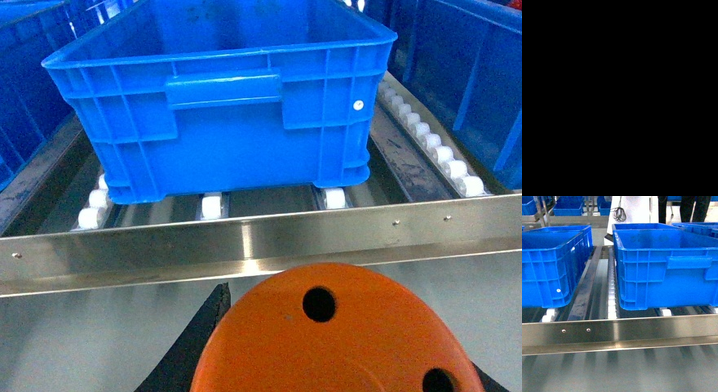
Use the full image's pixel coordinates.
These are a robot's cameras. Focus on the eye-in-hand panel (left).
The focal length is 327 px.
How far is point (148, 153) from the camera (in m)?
0.348
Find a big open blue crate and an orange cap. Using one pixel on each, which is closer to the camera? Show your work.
Big open blue crate: pixel (221, 107), depth ≈ 31.8 cm
Orange cap: pixel (326, 335), depth ≈ 6.7 cm
Depths: 6.7 < 31.8
Closer: orange cap
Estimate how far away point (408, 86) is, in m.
0.620
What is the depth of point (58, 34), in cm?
58.0
